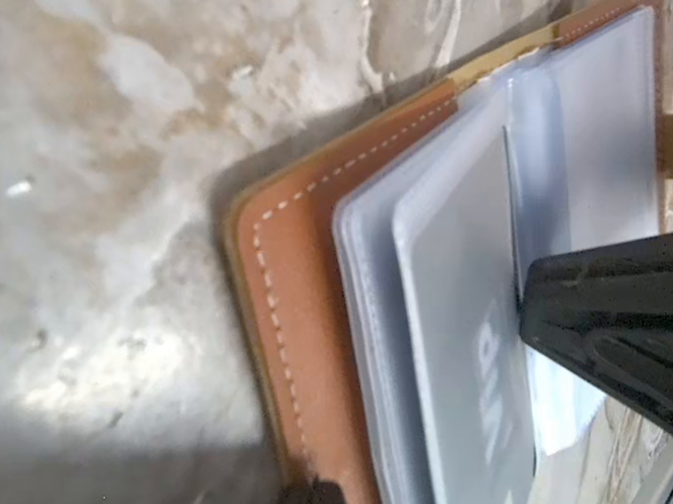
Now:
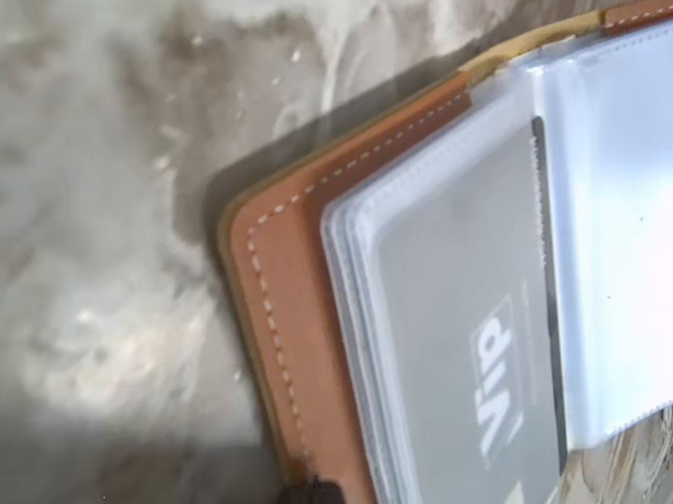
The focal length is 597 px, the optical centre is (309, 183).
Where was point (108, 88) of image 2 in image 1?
out of view
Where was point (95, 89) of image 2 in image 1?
out of view
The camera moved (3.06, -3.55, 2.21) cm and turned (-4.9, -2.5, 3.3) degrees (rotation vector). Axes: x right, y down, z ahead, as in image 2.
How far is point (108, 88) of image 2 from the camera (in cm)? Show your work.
Match in image 1: out of view, so can't triangulate
Estimated depth ≈ 7.0 cm
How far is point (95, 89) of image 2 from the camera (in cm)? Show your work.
Match in image 1: out of view, so can't triangulate
Estimated depth ≈ 6.9 cm
